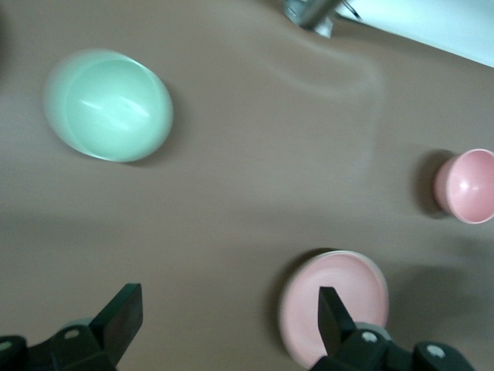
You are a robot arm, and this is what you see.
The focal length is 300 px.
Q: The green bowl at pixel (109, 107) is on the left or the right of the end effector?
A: left
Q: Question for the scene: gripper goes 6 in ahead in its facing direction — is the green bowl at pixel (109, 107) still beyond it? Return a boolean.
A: true
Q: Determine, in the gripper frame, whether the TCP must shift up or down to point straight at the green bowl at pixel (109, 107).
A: up
